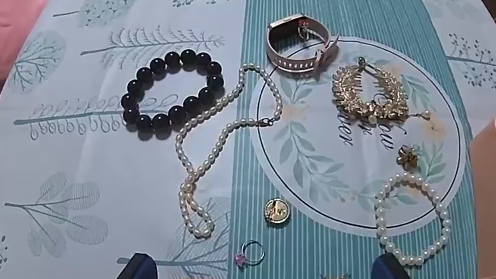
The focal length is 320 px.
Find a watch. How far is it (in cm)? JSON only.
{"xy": [298, 24], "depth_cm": 30.1}
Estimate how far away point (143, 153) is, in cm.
25.6
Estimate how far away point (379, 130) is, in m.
0.271
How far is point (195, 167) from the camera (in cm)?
25.3
